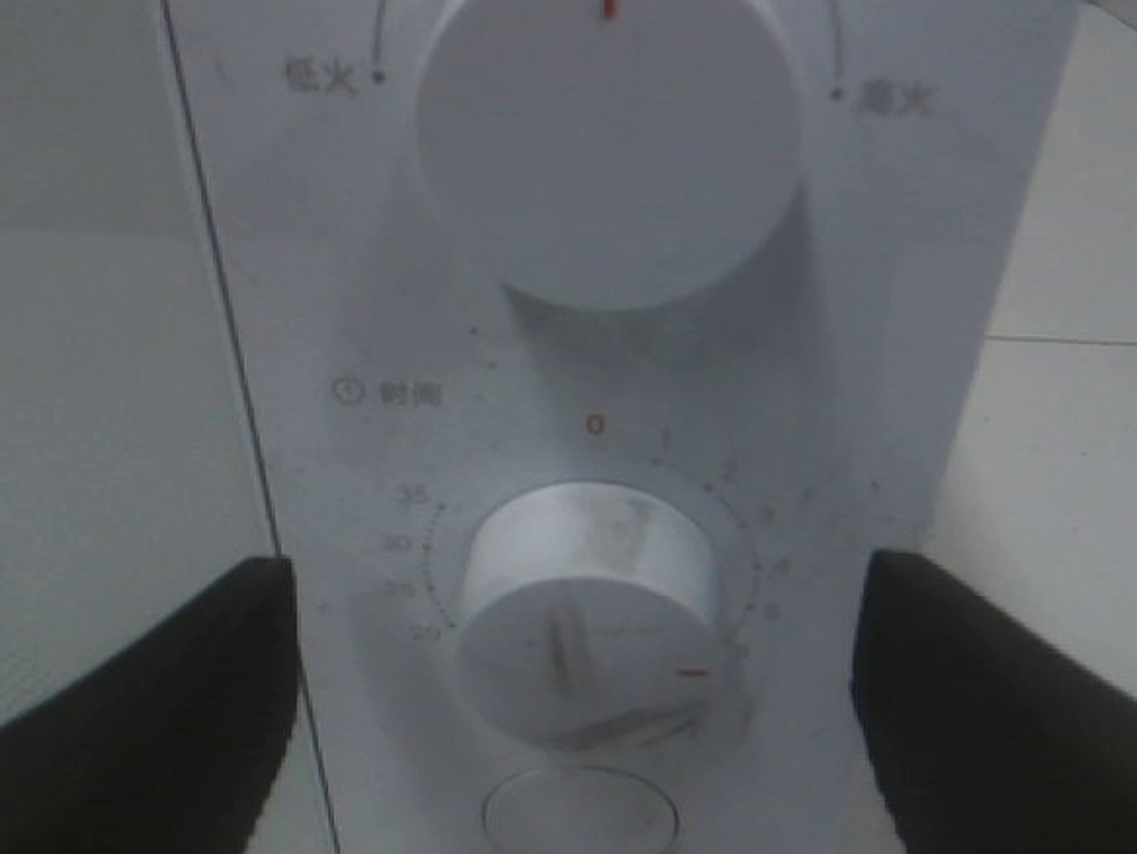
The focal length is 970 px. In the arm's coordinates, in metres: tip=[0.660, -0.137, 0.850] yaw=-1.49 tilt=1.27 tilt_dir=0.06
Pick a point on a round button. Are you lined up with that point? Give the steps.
Round button: at (579, 817)
Where the gripper would land, going straight down: (576, 655)
Offset right in the image ≈ 0.006 m
Offset up in the image ≈ 0.015 m (as if seen from straight overhead; perspective puts the point's pixel below the landing spot)
Image right, in the arm's axes = (cos(yaw), sin(yaw)) = (cos(-1.49), sin(-1.49)) = (0.081, -0.997)
Image up, in the arm's axes = (-sin(yaw), cos(yaw)) = (0.997, 0.081)
Move = offset right · image right + offset up · image up = 0.006 · (0.081, -0.997) + 0.015 · (0.997, 0.081) = (0.015, -0.005) m
New position = tip + move = (0.660, -0.137) + (0.015, -0.005) = (0.675, -0.142) m
Distance to move = √(0.015² + (-0.005)²) = 0.016 m
Lined up (within 0.02 m)? 0.016 < 0.02, so yes
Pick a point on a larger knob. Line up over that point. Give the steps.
Larger knob: at (612, 126)
Where the gripper would land, going straight down: (576, 655)
Offset right in the image ≈ -0.001 m
Offset up in the image ≈ 0.009 m
Image right, in the arm's axes = (cos(yaw), sin(yaw)) = (cos(-1.49), sin(-1.49)) = (0.081, -0.997)
Image up, in the arm's axes = (-sin(yaw), cos(yaw)) = (0.997, 0.081)
Move = offset right · image right + offset up · image up = -0.001 · (0.081, -0.997) + 0.009 · (0.997, 0.081) = (0.009, 0.002) m
New position = tip + move = (0.660, -0.137) + (0.009, 0.002) = (0.669, -0.135) m
Distance to move = √(0.009² + 0.002²) = 0.009 m
Already lined up (within 0.02 m)? 0.009 < 0.02, so yes
